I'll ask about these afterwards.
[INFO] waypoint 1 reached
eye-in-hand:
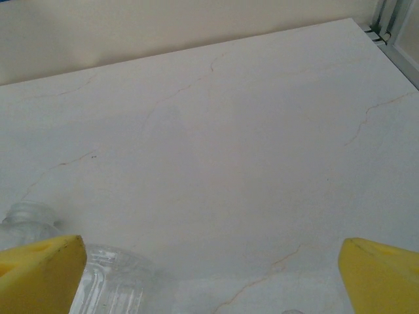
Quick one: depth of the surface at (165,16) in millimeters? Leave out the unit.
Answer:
419
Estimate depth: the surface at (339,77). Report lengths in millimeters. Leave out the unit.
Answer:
343
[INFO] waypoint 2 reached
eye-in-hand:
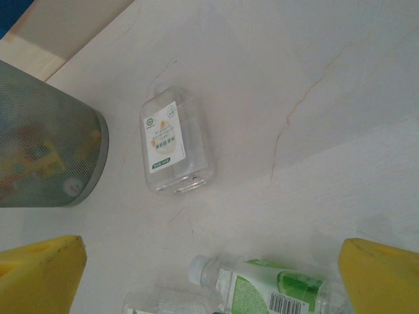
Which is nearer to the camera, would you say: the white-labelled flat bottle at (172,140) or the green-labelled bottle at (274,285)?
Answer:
green-labelled bottle
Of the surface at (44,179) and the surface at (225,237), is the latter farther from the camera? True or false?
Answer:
false
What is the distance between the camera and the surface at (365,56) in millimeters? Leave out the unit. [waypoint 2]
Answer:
284
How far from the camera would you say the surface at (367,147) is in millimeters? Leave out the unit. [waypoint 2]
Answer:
263
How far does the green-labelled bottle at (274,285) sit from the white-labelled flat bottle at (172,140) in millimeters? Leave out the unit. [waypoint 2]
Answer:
204
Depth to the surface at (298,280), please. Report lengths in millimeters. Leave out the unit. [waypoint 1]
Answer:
203
